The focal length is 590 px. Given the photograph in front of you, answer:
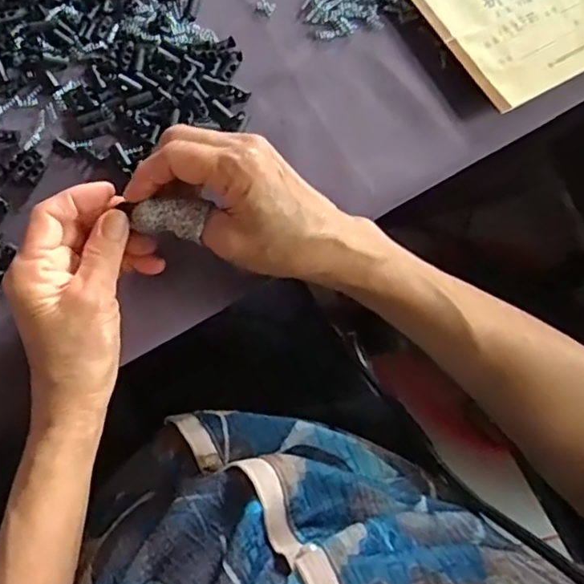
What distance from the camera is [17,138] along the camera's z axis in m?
0.358

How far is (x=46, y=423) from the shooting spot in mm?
292

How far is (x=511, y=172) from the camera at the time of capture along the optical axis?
741mm

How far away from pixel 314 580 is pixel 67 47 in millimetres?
341

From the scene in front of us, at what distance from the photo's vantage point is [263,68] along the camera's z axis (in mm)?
399

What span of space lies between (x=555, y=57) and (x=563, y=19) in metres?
0.035

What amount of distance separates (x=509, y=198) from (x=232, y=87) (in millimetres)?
476

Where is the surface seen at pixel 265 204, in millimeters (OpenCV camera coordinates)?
(-15, -46, 299)

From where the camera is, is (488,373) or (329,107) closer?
(488,373)

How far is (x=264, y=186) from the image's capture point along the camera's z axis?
29.8 cm

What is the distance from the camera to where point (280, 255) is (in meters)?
0.312

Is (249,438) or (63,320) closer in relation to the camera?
(63,320)

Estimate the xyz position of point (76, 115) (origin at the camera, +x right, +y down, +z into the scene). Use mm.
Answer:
(-144, -118, 367)

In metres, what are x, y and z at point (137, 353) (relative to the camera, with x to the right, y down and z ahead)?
(-0.091, 0.033, 0.345)

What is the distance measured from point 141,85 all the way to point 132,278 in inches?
5.29

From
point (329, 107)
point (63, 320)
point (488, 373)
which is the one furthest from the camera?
point (329, 107)

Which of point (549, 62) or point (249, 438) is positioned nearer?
point (249, 438)

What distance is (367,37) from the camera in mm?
422

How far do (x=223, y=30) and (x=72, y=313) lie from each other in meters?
0.235

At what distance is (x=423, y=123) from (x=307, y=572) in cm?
28.9

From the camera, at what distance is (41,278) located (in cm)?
29.1

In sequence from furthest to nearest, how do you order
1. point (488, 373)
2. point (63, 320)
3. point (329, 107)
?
point (329, 107)
point (488, 373)
point (63, 320)

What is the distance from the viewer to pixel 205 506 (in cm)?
32.4
